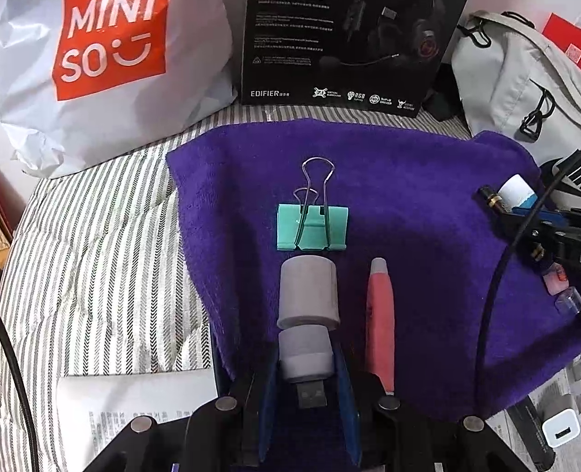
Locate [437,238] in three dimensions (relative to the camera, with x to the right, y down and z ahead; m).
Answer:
(0.106, -0.001, 0.184)

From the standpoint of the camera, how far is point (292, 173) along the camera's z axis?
197 millimetres

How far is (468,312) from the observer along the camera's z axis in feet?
0.496

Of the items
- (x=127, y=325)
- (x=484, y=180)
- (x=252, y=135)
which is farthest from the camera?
(x=484, y=180)

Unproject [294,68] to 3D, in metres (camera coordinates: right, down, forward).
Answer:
(0.002, -0.167, 0.244)

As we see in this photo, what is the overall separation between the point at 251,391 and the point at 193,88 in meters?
0.230

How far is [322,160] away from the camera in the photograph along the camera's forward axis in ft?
0.664

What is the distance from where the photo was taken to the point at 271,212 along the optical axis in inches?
7.11

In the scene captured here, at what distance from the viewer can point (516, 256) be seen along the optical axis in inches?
7.30

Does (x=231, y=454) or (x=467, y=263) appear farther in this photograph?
(x=467, y=263)

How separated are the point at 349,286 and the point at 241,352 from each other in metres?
0.076

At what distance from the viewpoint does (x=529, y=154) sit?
0.223 metres

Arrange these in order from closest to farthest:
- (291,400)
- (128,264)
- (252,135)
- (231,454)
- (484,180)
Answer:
1. (231,454)
2. (291,400)
3. (128,264)
4. (252,135)
5. (484,180)

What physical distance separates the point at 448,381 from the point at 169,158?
0.222m

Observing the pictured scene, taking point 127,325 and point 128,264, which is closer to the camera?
point 127,325

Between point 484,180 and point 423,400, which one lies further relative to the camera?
point 484,180

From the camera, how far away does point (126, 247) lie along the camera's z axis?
16.5 centimetres

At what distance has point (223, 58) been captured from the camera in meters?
0.218

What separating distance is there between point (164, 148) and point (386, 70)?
233 mm

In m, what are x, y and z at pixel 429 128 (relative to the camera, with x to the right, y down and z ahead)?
(0.167, -0.138, 0.300)

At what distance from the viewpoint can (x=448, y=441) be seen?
54mm

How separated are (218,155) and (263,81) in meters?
0.134

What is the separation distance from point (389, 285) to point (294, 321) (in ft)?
0.190
